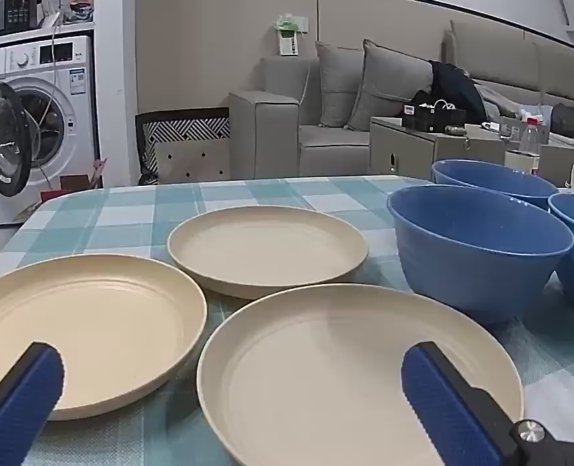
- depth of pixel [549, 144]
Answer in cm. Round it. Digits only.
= 120
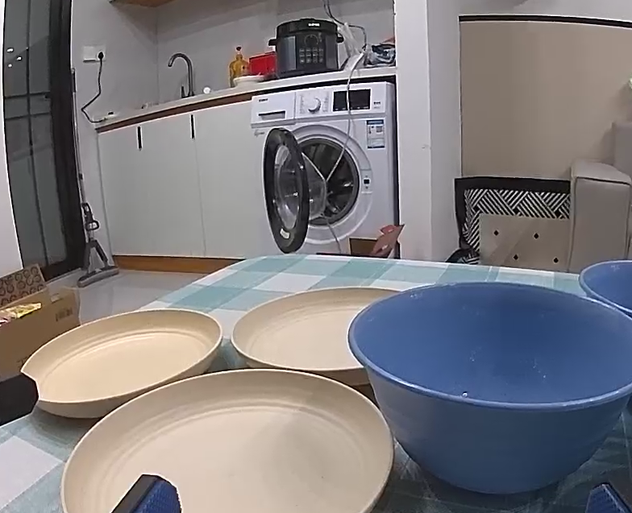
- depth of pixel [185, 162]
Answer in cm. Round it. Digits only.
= 243
